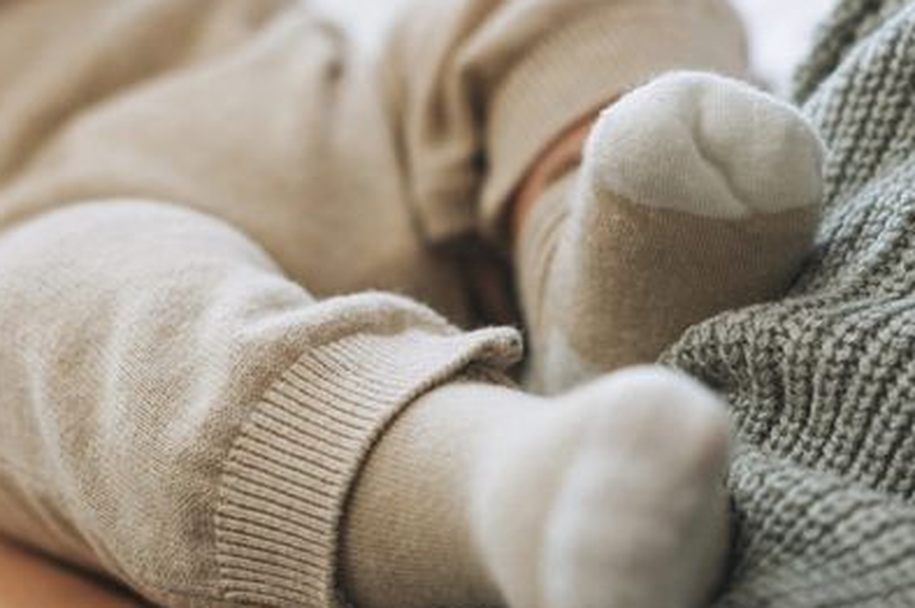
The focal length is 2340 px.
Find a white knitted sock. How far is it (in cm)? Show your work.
Position in the image: (551, 511)
Edges: (347, 525), (723, 507)
Size in pixels = sqrt((723 - 347)**2 + (525 - 507)**2) = 376 px
True size ~ 7.4 cm
Depth = focal length * true size / size in pixels = 2340 * 7.4 / 376 = 46.1 cm
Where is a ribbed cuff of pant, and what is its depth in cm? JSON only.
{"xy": [321, 472], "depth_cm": 50.7}
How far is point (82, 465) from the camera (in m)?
0.542
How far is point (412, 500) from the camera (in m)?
0.496
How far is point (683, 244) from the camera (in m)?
0.533
